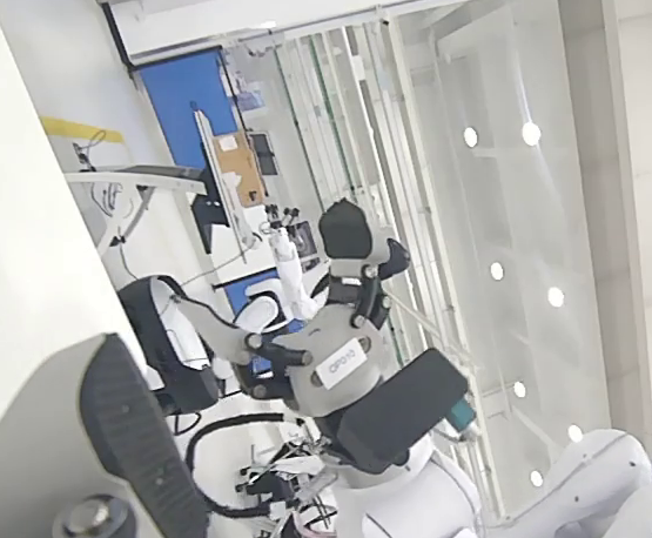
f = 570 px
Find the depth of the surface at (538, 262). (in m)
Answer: Estimated at 4.88 m.
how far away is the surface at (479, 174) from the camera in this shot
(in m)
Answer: Estimated at 5.47 m.
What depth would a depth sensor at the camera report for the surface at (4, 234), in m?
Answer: Looks like 0.51 m.
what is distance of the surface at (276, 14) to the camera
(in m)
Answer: Roughly 4.33 m.
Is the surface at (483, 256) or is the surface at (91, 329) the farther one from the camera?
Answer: The surface at (483, 256) is farther.
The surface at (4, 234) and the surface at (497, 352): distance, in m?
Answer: approx 5.71 m
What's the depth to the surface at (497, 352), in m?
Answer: The camera is 5.75 m from the surface at (497, 352).
